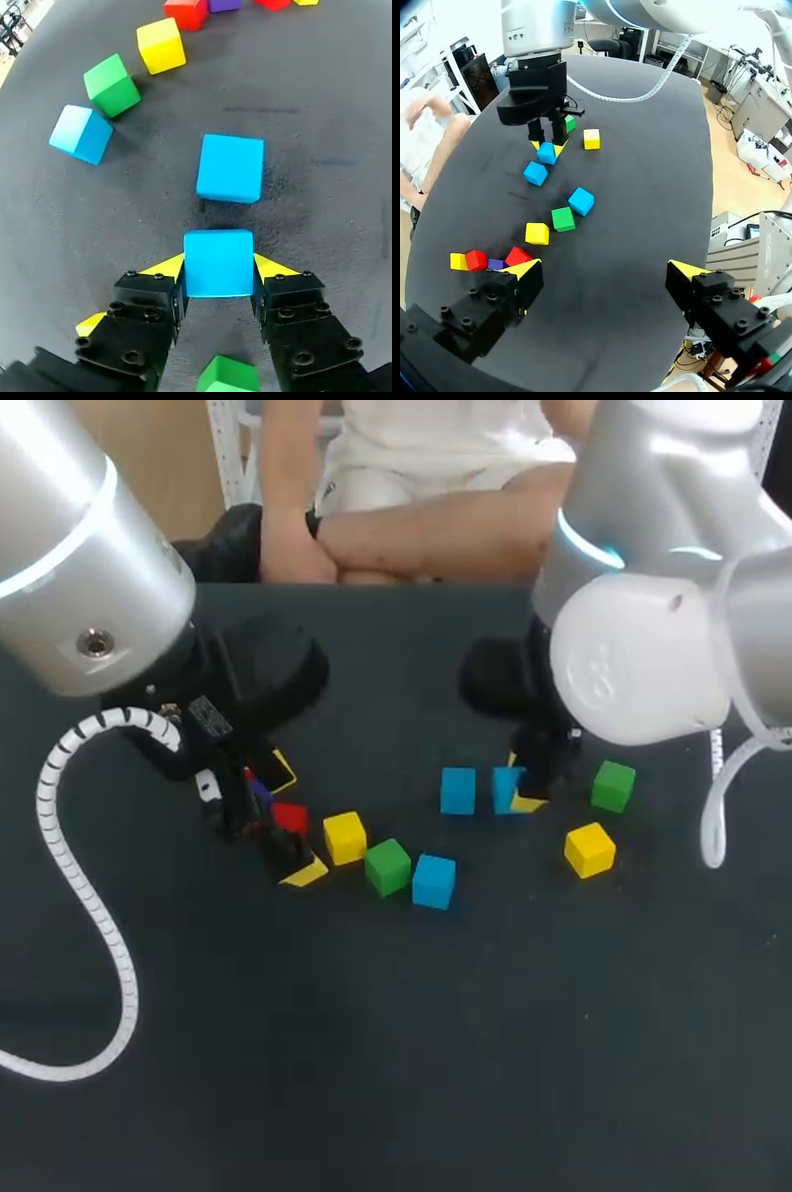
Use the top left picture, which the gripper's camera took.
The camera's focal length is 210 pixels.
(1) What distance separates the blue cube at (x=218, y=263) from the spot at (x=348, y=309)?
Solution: 4.2 inches.
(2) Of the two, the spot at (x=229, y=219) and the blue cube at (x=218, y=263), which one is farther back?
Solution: The spot at (x=229, y=219).
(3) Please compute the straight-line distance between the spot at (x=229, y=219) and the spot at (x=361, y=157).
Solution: 4.1 inches.
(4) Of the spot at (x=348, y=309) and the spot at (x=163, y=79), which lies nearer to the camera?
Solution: The spot at (x=348, y=309).
